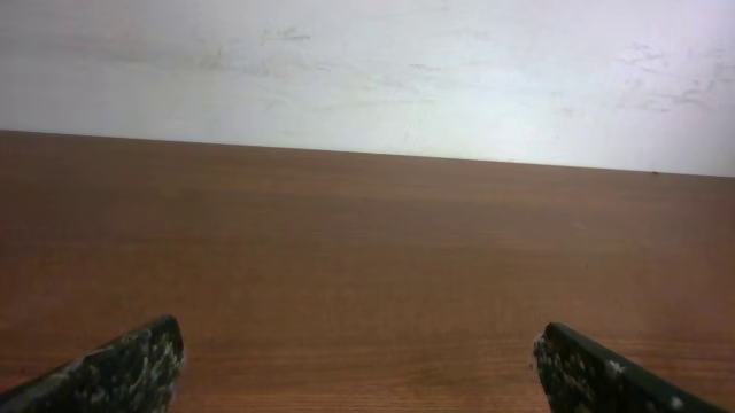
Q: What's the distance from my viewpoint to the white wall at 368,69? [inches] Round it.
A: 22 inches
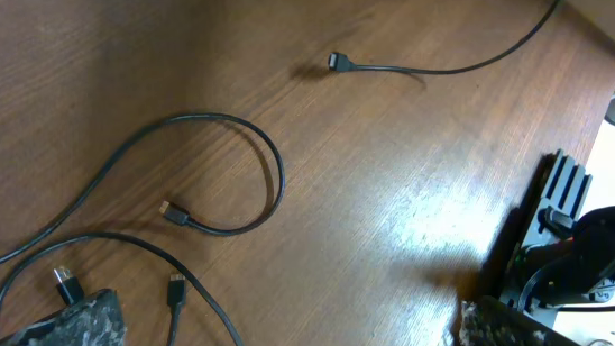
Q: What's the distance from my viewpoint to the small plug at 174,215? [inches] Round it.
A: 13 inches
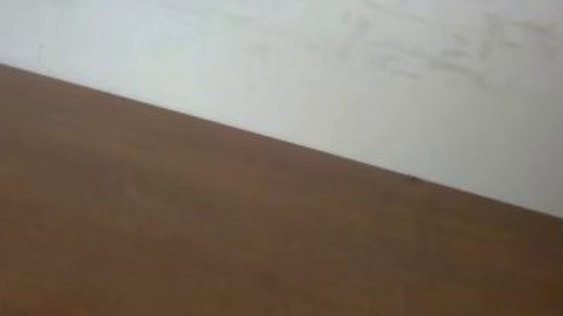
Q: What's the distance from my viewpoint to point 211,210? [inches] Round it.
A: 18 inches
